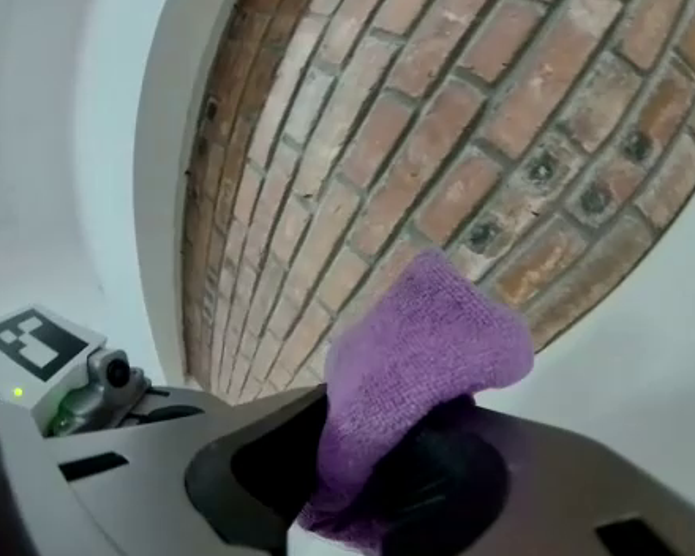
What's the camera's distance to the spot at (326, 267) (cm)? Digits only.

37

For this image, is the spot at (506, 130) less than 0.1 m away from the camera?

no

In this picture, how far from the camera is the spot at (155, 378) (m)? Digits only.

0.94

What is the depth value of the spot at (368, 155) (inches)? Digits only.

11

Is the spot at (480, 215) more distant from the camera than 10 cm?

yes

